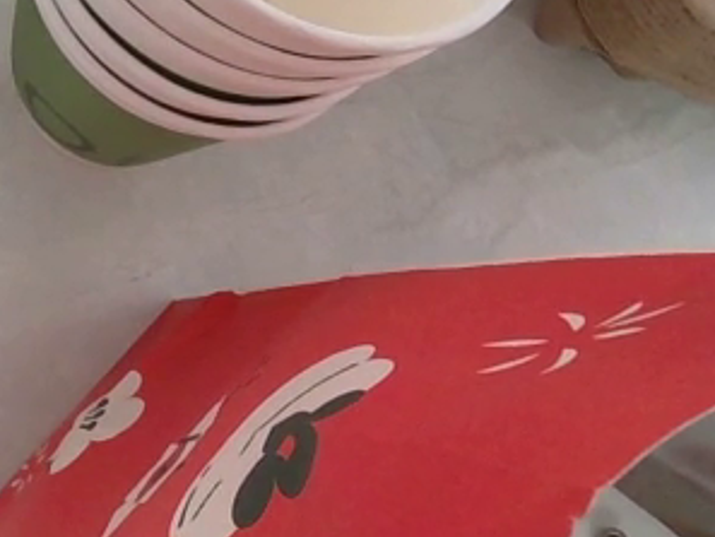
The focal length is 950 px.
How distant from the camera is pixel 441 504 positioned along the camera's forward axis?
8.6cm

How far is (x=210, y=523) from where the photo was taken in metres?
0.134

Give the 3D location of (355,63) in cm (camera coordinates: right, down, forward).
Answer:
(-0.1, -3.7, 17.8)

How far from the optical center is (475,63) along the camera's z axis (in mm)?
392

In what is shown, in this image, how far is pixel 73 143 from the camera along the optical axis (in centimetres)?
28.4

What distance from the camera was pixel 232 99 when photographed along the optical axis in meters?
0.202

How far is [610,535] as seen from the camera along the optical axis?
171mm

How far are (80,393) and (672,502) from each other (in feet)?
0.628

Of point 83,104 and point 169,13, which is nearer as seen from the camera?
point 169,13

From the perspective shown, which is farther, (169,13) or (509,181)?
(509,181)

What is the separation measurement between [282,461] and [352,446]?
0.72 inches

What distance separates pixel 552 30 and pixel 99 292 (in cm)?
20.7

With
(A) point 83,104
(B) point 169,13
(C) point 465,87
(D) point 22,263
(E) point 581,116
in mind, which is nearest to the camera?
(B) point 169,13

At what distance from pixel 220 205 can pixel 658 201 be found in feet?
0.668

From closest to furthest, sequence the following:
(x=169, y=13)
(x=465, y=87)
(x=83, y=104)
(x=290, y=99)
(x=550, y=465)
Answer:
(x=550, y=465)
(x=169, y=13)
(x=290, y=99)
(x=83, y=104)
(x=465, y=87)

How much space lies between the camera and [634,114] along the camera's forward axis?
0.430 metres

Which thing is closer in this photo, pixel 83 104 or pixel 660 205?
pixel 83 104

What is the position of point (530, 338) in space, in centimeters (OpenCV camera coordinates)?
(2.0, 0.8, 11.1)

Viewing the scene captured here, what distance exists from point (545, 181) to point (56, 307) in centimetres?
20.7

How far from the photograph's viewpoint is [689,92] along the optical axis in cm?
37.8

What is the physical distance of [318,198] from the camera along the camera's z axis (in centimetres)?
35.2

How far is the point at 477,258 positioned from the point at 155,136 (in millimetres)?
172

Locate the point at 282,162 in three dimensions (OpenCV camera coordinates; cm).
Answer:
(-2.8, -3.8, 34.7)
